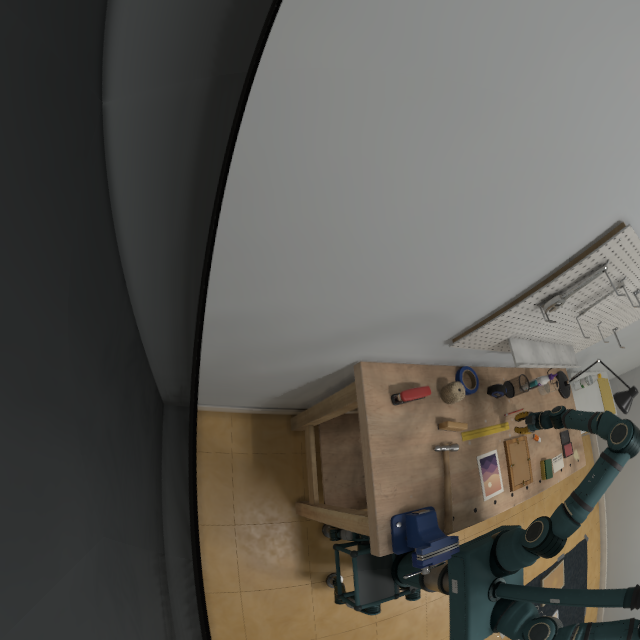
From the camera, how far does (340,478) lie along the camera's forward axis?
1.431m

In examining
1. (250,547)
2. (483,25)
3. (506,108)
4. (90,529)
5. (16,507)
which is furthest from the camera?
(250,547)

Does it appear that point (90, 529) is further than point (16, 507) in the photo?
Yes

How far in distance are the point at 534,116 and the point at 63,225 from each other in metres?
0.546

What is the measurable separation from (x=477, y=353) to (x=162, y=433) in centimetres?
149.2

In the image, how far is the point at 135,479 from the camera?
0.681 meters

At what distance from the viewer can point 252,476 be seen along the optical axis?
1505 mm

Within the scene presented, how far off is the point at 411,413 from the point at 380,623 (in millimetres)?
1546

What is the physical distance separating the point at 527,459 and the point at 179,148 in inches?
60.41

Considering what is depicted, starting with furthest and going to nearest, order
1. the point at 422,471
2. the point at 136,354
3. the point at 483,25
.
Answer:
the point at 422,471 > the point at 136,354 > the point at 483,25

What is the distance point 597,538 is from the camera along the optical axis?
221.8cm

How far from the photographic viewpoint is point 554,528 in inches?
23.02

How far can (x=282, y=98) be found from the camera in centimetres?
27.6

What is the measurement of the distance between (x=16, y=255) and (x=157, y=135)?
212 millimetres

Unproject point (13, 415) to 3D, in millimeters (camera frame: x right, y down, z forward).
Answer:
(-247, 77, 166)

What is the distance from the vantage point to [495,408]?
1.159 metres

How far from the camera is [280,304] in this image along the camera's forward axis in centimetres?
66.5

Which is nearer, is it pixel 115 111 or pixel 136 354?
pixel 115 111

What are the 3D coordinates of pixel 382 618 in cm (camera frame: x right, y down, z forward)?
(37.6, 179.6, 131.0)

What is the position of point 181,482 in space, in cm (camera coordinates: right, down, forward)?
(-68.9, 80.9, 135.3)

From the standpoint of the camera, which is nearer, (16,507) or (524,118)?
(16,507)

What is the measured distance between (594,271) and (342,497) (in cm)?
139.0

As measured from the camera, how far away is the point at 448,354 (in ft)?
3.448
